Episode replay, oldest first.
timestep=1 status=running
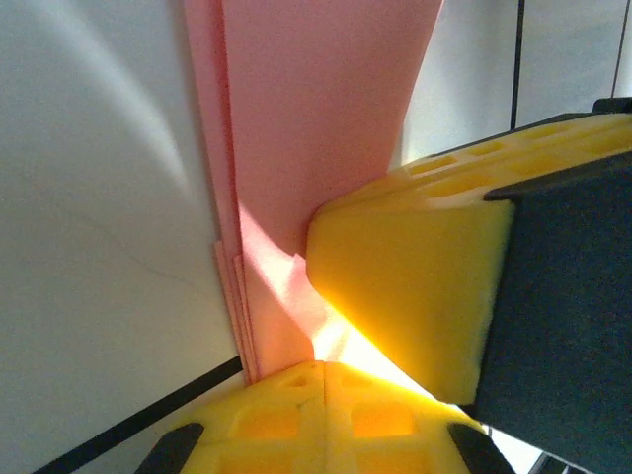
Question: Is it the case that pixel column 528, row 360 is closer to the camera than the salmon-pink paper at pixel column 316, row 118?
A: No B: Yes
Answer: B

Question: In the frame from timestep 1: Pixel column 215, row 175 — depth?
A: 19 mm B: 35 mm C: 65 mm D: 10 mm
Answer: C

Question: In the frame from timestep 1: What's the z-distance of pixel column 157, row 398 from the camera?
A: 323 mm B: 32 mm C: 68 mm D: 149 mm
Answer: C

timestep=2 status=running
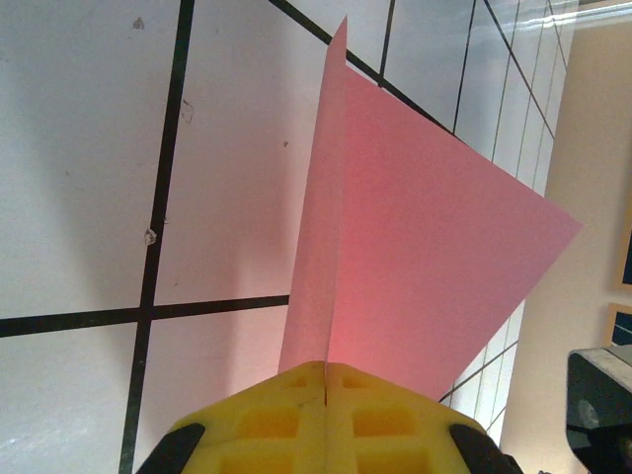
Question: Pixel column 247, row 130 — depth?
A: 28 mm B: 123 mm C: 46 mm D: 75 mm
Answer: B

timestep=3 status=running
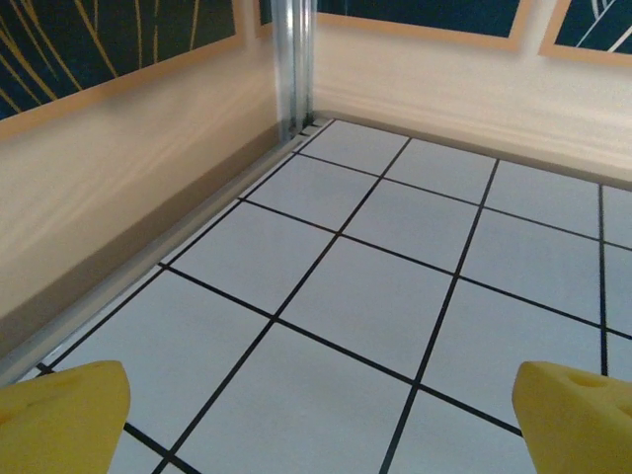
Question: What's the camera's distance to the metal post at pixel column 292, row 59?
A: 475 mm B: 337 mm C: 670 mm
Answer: A

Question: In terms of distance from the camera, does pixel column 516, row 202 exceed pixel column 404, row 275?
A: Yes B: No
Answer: A

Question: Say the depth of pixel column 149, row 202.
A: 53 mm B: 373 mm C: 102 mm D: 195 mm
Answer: B

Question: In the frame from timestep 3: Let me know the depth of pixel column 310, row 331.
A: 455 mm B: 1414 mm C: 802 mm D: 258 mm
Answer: D

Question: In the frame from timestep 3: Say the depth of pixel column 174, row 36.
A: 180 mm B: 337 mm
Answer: B

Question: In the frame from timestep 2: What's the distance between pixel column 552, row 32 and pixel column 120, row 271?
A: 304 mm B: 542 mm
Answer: B

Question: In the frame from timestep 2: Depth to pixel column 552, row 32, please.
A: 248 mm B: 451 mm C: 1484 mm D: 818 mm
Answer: B

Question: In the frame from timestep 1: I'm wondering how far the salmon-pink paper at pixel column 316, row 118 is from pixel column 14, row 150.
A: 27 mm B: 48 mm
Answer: B

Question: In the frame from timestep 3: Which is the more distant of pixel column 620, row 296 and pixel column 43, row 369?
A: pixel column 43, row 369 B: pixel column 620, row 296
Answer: B

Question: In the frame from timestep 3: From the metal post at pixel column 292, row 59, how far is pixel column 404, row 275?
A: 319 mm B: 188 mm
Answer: A

